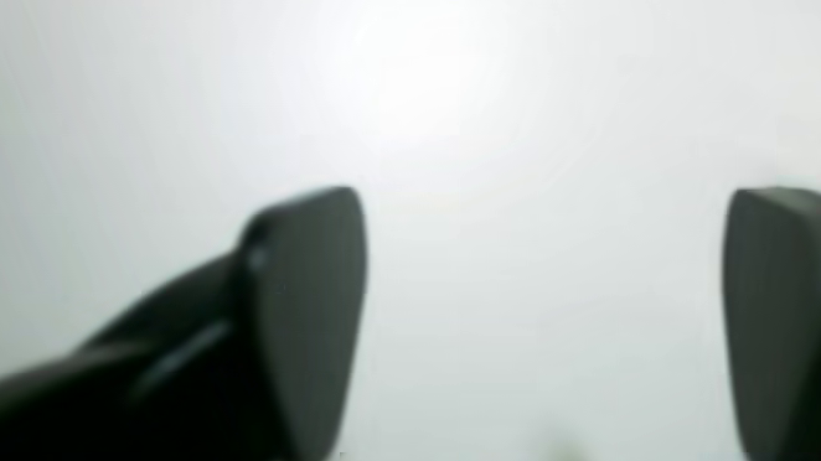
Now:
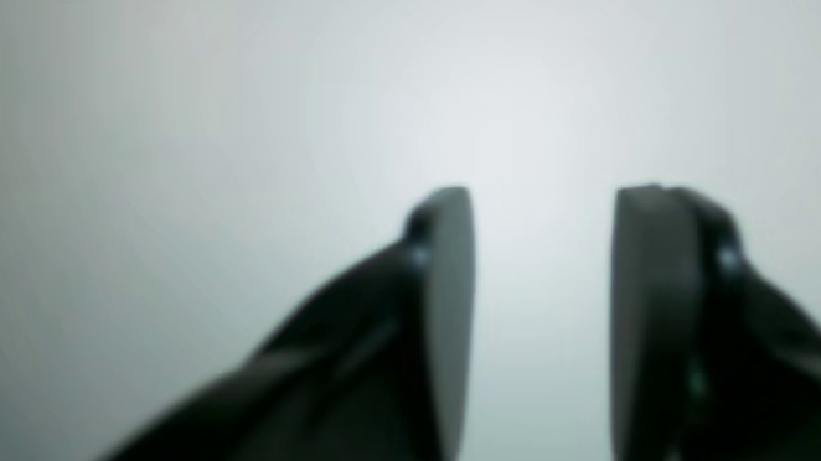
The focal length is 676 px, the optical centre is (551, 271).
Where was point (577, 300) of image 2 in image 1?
[273, 128]
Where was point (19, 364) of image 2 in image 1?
out of view
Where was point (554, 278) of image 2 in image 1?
[254, 94]
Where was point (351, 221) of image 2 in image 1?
out of view
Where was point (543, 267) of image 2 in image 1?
[244, 76]
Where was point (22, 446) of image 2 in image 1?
out of view
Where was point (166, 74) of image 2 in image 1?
out of view
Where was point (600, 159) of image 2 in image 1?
out of view
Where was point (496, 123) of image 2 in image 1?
out of view
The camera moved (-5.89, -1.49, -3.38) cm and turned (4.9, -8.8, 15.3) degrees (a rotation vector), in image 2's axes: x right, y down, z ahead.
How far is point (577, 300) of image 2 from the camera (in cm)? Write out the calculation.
Same point in image 1: (273, 128)
Lens distortion: small
Without the rotation = (273, 128) rotated by (-4.9, 8.8, -15.3) degrees = (371, 253)
Parallax in x = 371 − 577 = -206 px
Pixels from centre = 371 − 551 = -180 px
Depth = (focal length × move right − pixels from centre × move ahead) / parallax = (676 × (-5.89) − (-180) × (-3.38)) / (-206) = (-3981.64 − 608.4) / (-206) = -4590.04 / (-206) = 22.3 cm
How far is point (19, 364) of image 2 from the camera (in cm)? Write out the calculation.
Same point in image 1: out of view, so can't triangulate
Depth by eye ≈ 20.7 cm
